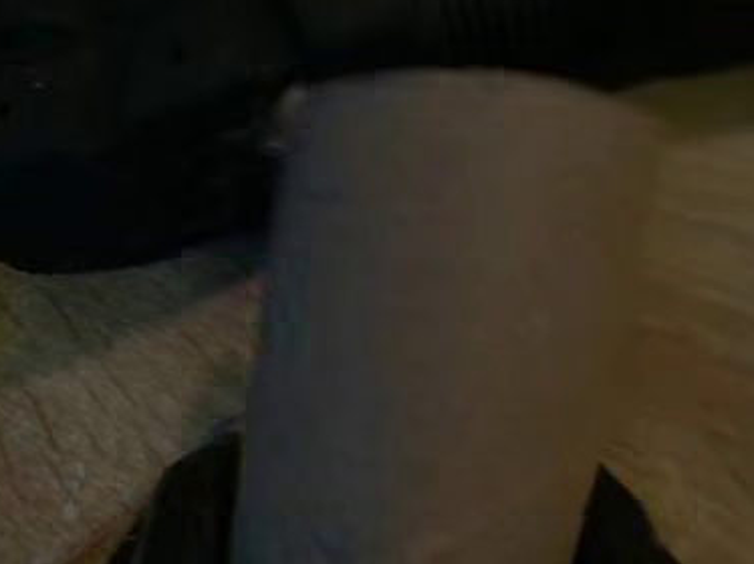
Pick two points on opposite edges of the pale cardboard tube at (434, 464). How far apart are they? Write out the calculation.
Real span ~ 3.2 cm
Edges: (248, 432), (586, 491)
Apparent span = sqrt((586 - 248)**2 + (491 - 432)**2) = 343 px
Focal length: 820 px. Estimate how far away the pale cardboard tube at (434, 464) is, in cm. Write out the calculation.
Depth = focal length * real span / apparent span = 820 * 3.2 / 343 = 7.7 cm
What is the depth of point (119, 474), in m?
0.125
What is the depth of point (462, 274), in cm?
7.0
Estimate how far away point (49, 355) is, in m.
0.136
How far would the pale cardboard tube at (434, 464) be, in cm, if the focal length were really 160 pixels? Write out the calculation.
Depth = focal length * real span / apparent span = 160 * 3.2 / 343 = 1.5 cm
